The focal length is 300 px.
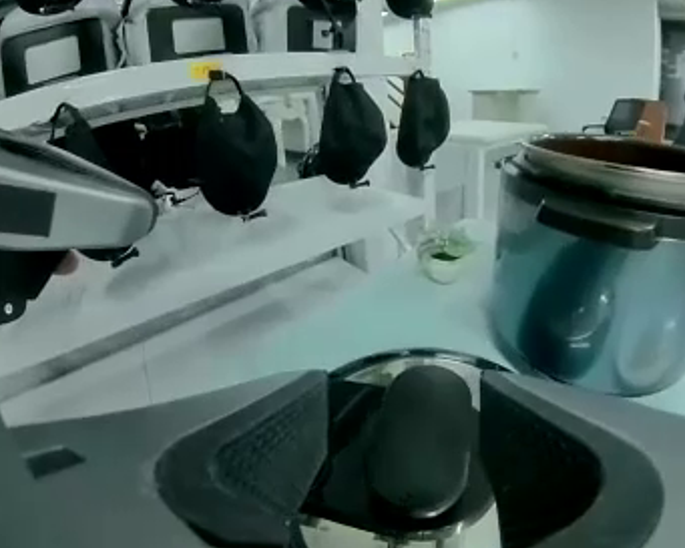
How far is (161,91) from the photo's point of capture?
0.434 m

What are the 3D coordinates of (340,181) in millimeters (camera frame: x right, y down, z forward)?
(-9, -223, 715)

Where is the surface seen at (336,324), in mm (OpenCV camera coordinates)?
(-8, 65, 397)

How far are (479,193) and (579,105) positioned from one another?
3381mm

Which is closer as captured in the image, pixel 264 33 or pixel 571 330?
pixel 571 330

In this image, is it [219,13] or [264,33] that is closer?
[219,13]

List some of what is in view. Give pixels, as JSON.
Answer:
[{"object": "black knob", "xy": [422, 442]}]

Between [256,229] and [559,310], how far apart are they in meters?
0.741

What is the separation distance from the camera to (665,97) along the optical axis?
223.3 cm

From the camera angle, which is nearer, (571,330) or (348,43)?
(571,330)

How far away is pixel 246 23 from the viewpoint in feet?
1.944

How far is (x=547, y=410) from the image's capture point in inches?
2.81

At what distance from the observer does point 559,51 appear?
8.594ft

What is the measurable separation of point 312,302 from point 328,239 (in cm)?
57.7

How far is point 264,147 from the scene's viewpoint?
493 millimetres

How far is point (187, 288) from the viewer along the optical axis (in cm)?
61.2

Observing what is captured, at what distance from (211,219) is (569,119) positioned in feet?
14.152

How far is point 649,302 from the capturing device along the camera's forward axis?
149 mm
